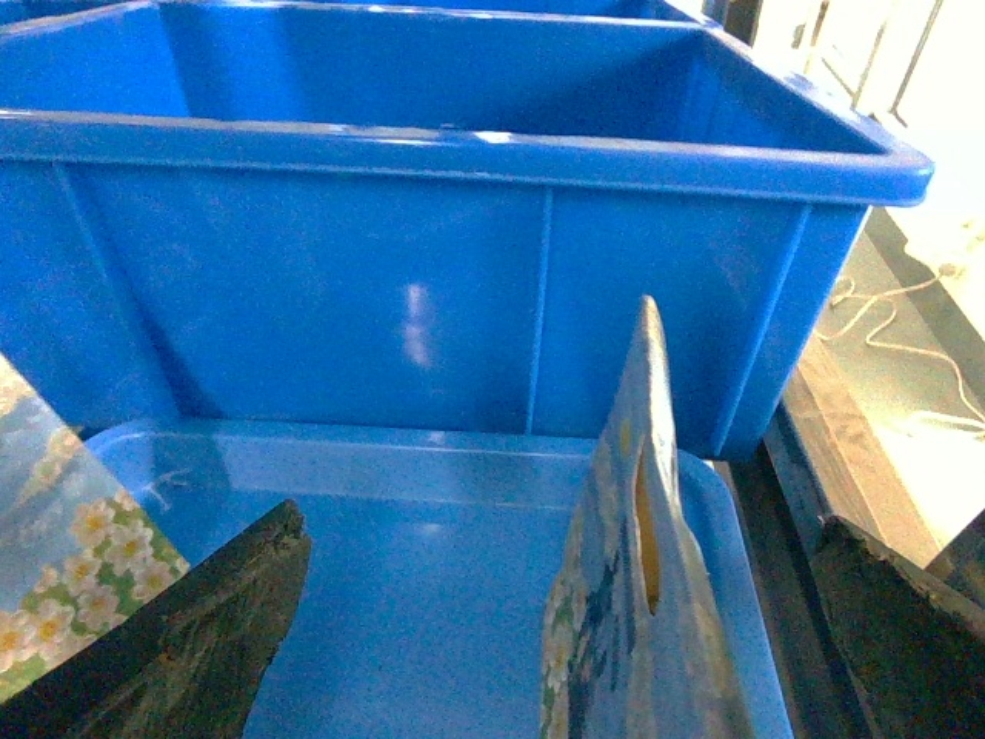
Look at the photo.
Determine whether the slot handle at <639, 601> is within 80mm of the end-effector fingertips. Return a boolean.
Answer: true
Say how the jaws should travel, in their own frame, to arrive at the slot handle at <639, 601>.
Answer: 19mm right, 34mm down and 13mm forward
